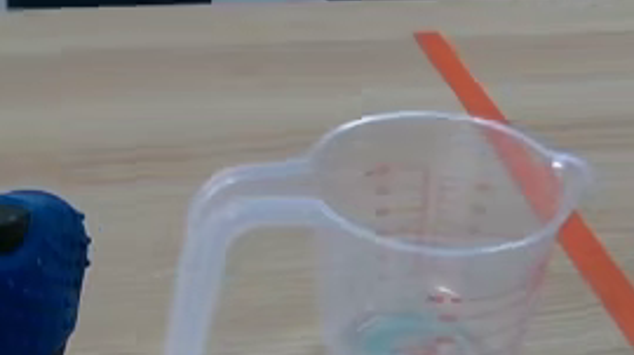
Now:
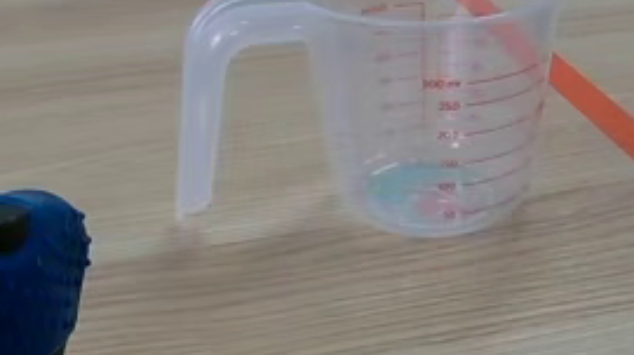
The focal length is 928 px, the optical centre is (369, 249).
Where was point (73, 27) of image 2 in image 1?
[65, 89]
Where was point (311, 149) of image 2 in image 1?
[301, 280]
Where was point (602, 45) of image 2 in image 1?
[592, 167]
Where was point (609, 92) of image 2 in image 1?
[596, 231]
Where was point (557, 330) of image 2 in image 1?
out of view
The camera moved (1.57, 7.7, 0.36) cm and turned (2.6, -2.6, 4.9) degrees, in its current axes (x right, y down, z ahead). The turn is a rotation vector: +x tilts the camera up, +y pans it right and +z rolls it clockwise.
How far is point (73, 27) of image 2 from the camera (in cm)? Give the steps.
In image 1: (65, 89)
Lens distortion: small
Corrected for the turn = (65, 89) rotated by (-2.6, 2.6, -4.9) degrees = (102, 158)
Shift in y = 158 - 27 = 131 px
Pixels from centre = 158 - 249 = -91 px
Depth = (focal length × move down - pixels from centre × move ahead) / shift = (928 × 7.7 - (-91) × 0.36) / 131 = (7145.6 - (-32.76)) / 131 = 7178.36 / 131 = 54.8 cm
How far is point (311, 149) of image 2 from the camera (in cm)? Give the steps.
In image 1: (301, 280)
Lens distortion: small
Corrected for the turn = (301, 280) rotated by (-2.6, 2.6, -4.9) degrees = (348, 326)
Shift in y = 326 - 149 = 177 px
Pixels from centre = 326 - 249 = 77 px
Depth = (focal length × move down - pixels from centre × move ahead) / shift = (928 × 7.7 - 77 × 0.36) / 177 = (7145.6 - 27.72) / 177 = 7117.88 / 177 = 40.2 cm
